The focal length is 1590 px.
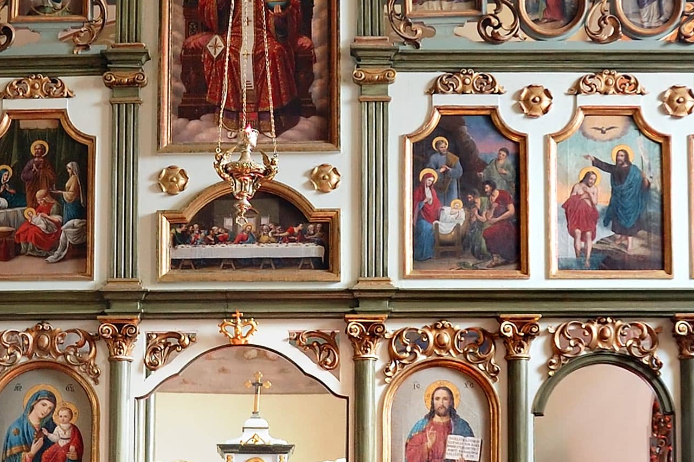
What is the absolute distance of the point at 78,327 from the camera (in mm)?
10333

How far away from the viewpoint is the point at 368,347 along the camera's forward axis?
10.3 meters

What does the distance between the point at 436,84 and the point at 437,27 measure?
423 mm

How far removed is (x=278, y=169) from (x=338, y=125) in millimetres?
489

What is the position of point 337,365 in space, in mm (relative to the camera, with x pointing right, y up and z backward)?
(-64, -876, -10357)

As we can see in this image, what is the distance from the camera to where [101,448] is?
33.5 feet

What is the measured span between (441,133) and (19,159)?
9.22 ft

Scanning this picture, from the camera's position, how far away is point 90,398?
10306 millimetres

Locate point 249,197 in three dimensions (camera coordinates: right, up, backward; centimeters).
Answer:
(-60, 20, -963)

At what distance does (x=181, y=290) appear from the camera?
1030 cm

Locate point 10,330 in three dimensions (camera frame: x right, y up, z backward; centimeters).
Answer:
(-221, -66, -1031)

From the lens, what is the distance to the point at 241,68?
10.6m

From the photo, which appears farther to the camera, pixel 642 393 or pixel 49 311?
pixel 642 393

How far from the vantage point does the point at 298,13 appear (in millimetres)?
10698

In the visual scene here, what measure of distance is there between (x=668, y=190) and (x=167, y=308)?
11.0 feet

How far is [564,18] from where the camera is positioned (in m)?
10.7

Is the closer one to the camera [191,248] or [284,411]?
[191,248]

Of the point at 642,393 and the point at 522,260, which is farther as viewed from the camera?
the point at 642,393

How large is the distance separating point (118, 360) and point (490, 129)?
2.88 m

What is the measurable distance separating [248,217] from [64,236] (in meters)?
1.23

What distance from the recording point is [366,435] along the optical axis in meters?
10.2
